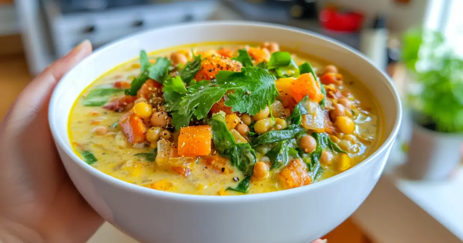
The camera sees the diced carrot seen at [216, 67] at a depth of 32 cm.
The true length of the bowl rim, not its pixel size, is 15 cm.
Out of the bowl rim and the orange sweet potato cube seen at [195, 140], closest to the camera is the bowl rim.
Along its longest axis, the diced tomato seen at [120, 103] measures 2 cm.
